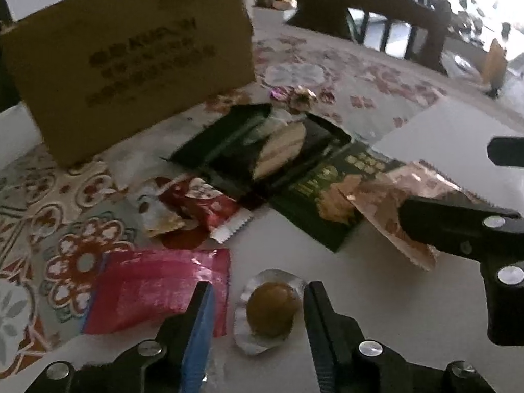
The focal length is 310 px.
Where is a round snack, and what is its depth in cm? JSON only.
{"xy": [272, 304], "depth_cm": 14.3}
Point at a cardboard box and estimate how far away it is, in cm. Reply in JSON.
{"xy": [136, 49], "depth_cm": 23.3}
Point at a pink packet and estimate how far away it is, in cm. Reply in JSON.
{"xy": [142, 284], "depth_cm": 14.8}
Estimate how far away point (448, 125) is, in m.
0.248
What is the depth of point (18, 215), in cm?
23.3
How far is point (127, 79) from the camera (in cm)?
24.6
